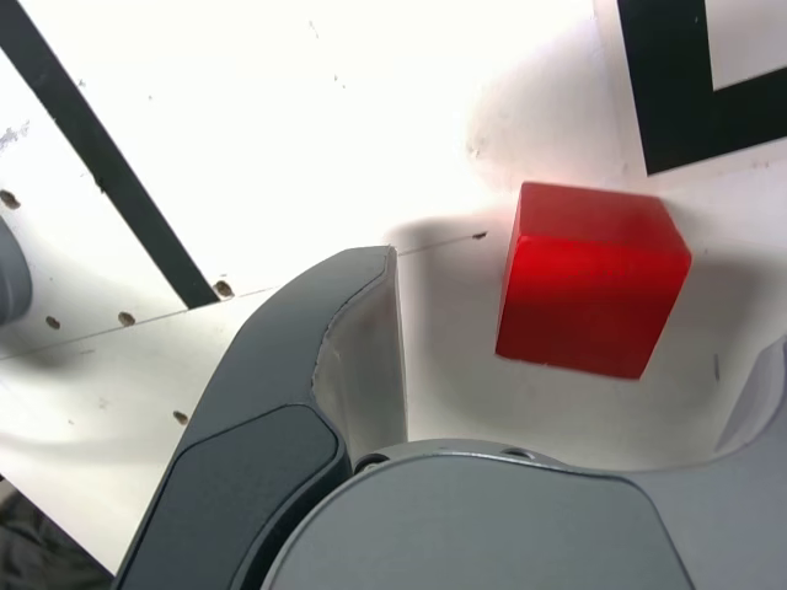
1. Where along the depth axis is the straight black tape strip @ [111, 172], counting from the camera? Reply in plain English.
It's roughly 19 cm from the lens.
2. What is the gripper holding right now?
Nothing; it is open and empty.
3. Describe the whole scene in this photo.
A grey gripper is positioned over a white surface with black strips and several small holes. A red cube sits on the surface between the gripper's fingers, near a black corner marking. A bit of dark material is visible past the edge of the surface at the lower left.
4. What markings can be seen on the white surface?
It has black strips, including one that forms a corner, along with small brown holes and thin dark seams.
